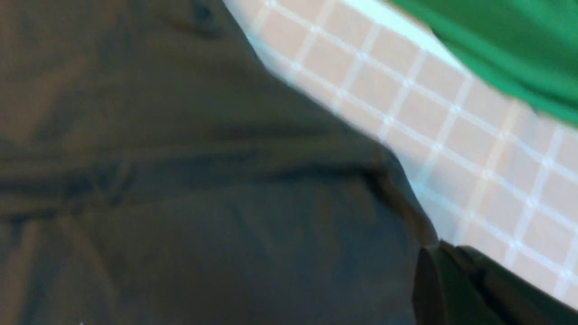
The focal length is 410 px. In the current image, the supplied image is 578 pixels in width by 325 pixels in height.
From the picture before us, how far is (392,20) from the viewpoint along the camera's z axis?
0.37m

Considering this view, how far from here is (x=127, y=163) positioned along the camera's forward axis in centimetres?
33.6

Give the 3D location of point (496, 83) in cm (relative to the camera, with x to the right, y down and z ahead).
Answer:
(17.7, -7.7, 36.5)

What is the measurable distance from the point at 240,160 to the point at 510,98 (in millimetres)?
245

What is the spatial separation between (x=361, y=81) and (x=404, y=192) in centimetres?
10.4

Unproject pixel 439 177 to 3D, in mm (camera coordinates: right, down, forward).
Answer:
(122, 6, 352)

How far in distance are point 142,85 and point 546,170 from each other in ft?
1.15

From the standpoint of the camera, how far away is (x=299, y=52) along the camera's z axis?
0.36 m

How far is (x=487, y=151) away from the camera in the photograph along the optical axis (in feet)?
1.18

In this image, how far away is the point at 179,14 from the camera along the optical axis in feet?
1.15

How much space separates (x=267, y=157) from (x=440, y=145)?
15.1cm

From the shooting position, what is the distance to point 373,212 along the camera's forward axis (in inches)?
13.21

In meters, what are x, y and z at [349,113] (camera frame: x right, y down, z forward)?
(0.045, -0.049, 0.354)

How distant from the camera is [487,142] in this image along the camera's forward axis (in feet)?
1.18

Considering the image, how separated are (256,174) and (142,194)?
93mm

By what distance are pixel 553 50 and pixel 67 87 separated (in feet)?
1.36

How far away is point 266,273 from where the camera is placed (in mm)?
325

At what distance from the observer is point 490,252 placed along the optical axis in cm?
34.0
